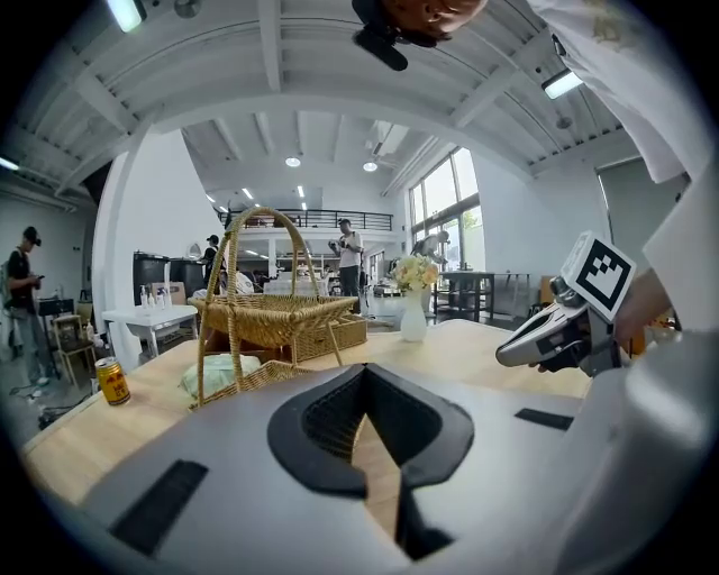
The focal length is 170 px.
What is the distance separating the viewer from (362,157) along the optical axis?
4.861 meters

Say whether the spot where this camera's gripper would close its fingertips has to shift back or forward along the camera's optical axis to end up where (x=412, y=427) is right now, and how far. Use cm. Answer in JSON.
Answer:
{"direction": "back", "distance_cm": 4.4}

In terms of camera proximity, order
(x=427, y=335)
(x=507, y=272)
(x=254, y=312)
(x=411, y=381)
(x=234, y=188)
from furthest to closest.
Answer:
(x=234, y=188) > (x=507, y=272) > (x=427, y=335) > (x=254, y=312) > (x=411, y=381)

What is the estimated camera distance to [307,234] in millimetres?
5813

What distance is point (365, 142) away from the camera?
416.4cm

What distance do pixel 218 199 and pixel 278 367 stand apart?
7135 mm

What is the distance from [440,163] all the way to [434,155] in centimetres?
46.6

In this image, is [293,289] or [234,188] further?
[234,188]

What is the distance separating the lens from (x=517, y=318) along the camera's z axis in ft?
7.803

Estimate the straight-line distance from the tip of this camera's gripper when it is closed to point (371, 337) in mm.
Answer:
609

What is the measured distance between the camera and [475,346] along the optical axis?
1.732 feet

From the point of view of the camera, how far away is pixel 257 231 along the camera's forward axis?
5301 mm

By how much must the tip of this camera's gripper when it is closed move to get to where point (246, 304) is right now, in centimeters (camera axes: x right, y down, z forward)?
(-20.9, -1.8, 14.8)

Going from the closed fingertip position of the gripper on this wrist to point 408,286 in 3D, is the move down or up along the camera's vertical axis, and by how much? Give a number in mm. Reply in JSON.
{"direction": "up", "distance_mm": 44}

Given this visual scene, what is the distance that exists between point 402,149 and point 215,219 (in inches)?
230.46

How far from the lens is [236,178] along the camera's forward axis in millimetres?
4309

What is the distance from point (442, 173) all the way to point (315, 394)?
6.118 meters

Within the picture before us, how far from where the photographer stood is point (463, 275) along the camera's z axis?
8.258 feet

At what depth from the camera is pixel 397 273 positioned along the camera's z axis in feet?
2.037

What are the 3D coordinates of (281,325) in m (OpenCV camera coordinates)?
(-0.064, 0.032, 0.123)

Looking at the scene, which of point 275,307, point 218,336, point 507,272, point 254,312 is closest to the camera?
point 254,312

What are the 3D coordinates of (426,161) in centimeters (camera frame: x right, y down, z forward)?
(196.3, -382.6, 439.1)

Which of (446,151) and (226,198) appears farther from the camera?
(226,198)

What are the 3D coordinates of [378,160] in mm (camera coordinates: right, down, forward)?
(503, -4154, 4897)

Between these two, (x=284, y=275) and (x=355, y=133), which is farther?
(x=355, y=133)

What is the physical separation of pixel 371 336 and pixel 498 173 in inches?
164.57

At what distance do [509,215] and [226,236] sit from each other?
4.029 metres
